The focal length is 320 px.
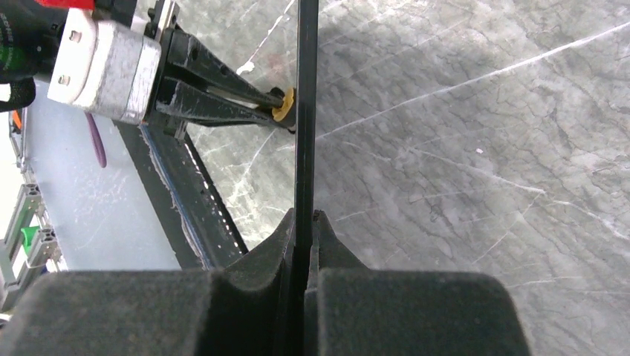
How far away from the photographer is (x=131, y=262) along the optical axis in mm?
507

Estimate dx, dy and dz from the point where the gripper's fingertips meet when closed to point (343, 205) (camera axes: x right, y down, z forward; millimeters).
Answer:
(26, 7, 138)

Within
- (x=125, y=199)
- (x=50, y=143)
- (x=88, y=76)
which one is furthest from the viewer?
(x=50, y=143)

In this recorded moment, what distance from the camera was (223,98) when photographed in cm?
24.1

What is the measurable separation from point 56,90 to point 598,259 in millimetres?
307

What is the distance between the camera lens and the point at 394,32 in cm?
25.0

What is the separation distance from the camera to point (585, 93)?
0.190 meters

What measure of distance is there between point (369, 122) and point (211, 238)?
0.246 metres

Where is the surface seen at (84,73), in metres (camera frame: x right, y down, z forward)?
(-0.103, -0.045, 0.139)

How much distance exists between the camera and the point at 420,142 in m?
0.246

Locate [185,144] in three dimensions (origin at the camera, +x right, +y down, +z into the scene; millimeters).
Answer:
(-172, -41, 408)

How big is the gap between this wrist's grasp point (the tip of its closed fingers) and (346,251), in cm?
5.7

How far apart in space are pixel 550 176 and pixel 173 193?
16.02 inches

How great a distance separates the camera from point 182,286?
3.2 cm

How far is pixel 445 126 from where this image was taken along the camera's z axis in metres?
0.235

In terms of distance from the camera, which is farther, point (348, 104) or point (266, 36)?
point (266, 36)

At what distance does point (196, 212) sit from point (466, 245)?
31.3cm

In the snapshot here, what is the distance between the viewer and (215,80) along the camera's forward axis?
9.01 inches

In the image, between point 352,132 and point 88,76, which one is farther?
point 352,132

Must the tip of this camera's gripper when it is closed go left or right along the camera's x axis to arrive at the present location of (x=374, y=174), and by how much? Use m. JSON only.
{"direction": "right", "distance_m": 0.051}

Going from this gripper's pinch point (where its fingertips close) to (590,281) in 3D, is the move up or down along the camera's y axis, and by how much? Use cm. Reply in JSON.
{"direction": "down", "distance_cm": 4.6}

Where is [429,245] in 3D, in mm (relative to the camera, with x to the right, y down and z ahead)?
(84, 54, 248)

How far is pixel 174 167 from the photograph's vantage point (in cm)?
42.1

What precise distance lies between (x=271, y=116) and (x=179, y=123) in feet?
0.259

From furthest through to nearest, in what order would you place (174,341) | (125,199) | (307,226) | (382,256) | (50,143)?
(50,143)
(125,199)
(382,256)
(307,226)
(174,341)

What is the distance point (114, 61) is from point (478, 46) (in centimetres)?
21.7

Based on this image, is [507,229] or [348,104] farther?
[348,104]
